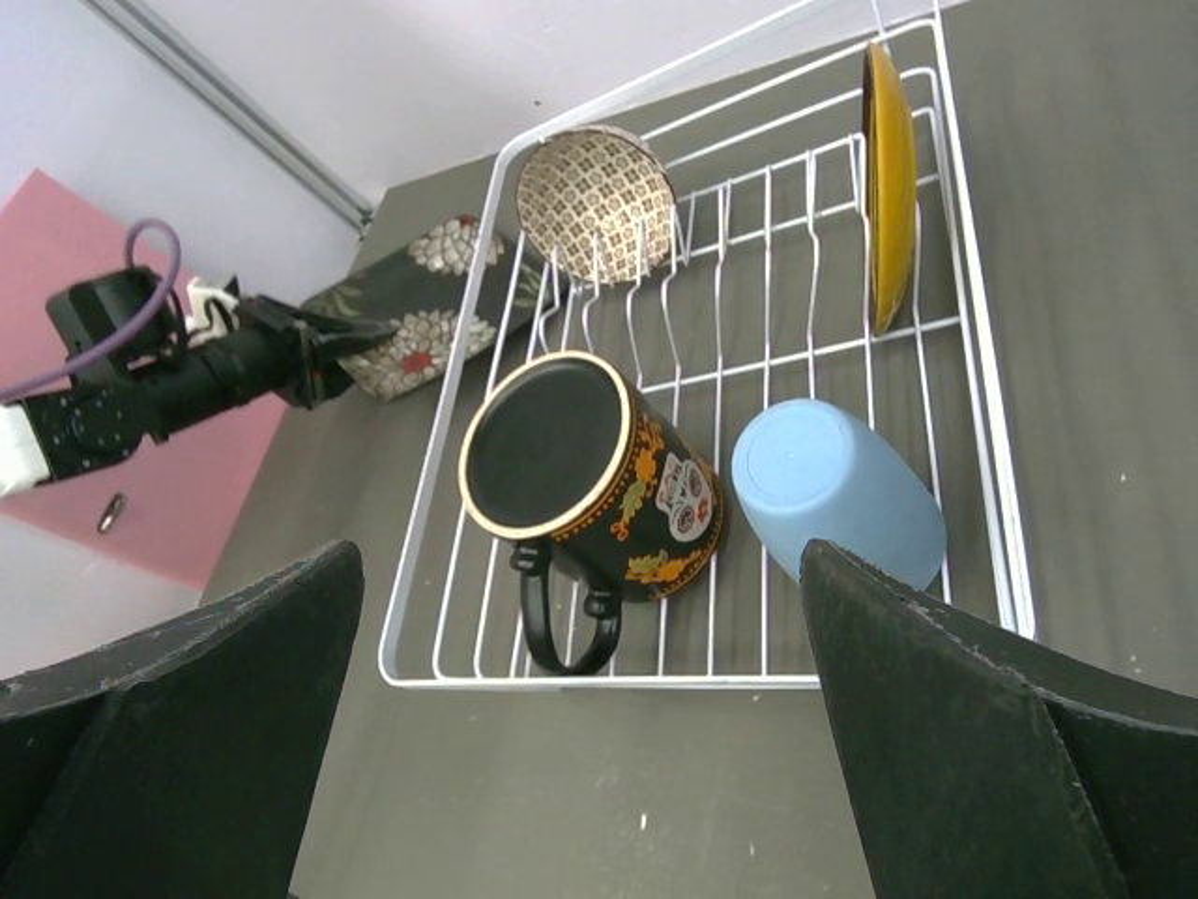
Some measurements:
Query: Can you estimate how wide the dark mug actually is?
[a] 140 mm
[b] 76 mm
[c] 41 mm
[d] 22 mm
Result: [a]
Query: Camera-wise, the dark mug or the rack, which is closer?
[a] the rack
[b] the dark mug
Result: [b]
Query: Quick one: depth of the blue cup?
[a] 281 mm
[b] 584 mm
Result: [a]
